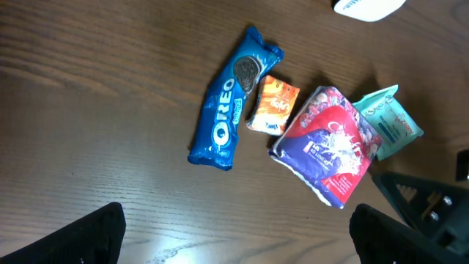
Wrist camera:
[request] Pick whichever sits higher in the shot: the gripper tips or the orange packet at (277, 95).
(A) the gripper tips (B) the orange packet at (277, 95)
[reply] B
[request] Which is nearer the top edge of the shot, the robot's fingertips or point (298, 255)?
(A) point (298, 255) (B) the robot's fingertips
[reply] B
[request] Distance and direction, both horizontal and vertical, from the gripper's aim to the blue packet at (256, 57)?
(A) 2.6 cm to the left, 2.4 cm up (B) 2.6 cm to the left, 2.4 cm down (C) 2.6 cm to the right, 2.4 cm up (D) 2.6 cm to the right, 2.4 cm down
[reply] C
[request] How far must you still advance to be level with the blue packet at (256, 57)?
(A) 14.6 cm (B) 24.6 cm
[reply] B
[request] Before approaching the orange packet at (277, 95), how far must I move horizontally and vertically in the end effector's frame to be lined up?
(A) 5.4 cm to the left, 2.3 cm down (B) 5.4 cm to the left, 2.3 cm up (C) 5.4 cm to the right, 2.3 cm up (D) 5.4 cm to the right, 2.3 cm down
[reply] D
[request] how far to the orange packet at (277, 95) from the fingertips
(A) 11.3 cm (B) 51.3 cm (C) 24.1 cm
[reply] C
